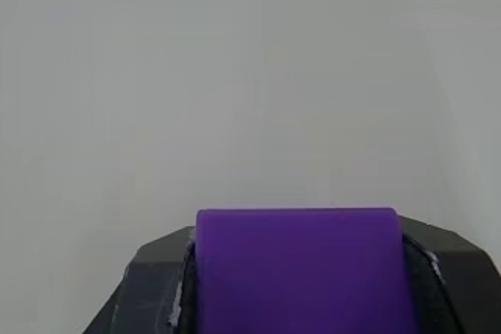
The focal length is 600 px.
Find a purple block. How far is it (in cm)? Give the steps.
Pixel: (302, 324)
Edges: (197, 333), (414, 328)
Size in the image = √((414 - 197)² + (333 - 328)²) = 217 px
Actual size ≈ 2.7 cm
Depth = focal length × actual size / size in the image = 600 × 2.7 / 217 = 7.5 cm
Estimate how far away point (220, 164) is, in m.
0.134
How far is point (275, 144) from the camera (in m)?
0.137
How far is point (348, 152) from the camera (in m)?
0.136
